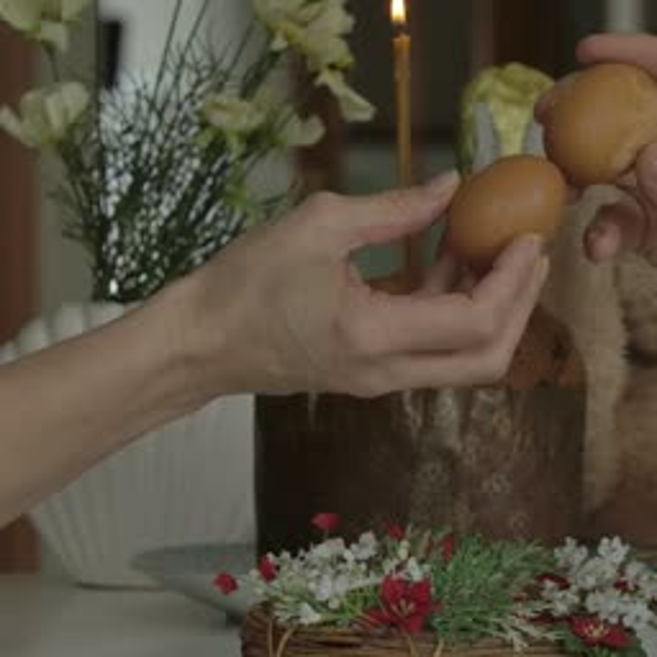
The brown egg at [601, 121] is at a depth of 1.6 meters.
The lit candle is at a depth of 1.6 meters.
The surface at [404, 365] is at a depth of 1.5 meters.
The surface at [422, 491] is at a depth of 1.6 meters.
